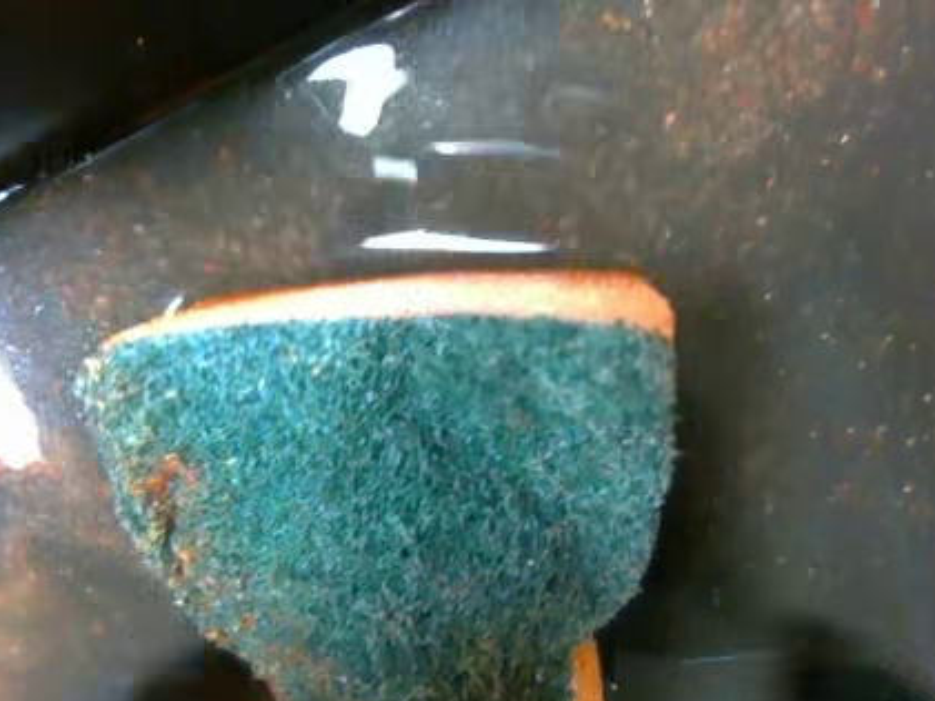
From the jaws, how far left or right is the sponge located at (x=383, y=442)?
Roughly 0.5 in left.
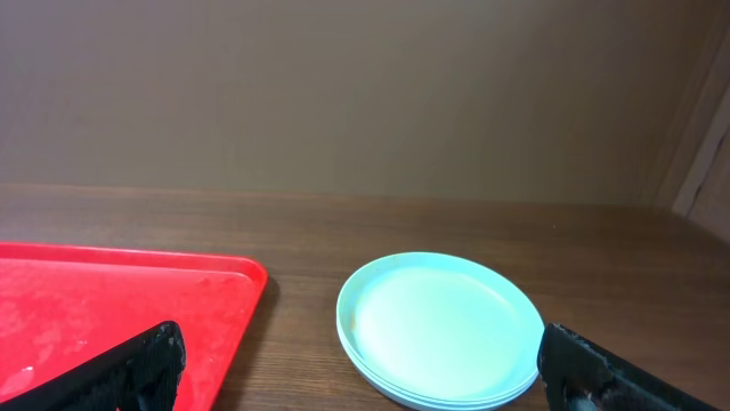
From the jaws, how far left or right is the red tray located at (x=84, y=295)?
Roughly 11.2 in left.
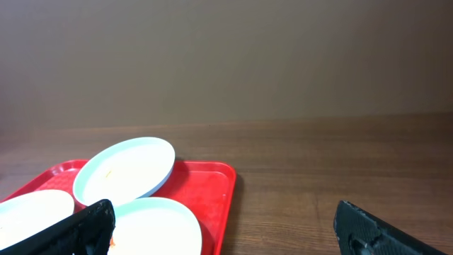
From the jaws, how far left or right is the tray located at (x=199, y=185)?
Roughly 1.8 in left.
